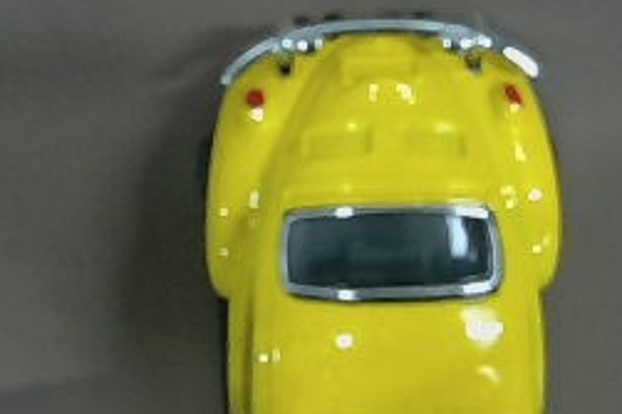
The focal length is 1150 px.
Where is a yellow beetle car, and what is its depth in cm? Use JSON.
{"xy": [380, 172], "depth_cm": 14.3}
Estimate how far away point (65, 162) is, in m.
0.164
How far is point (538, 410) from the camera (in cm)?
14.5
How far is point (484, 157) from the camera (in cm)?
14.6
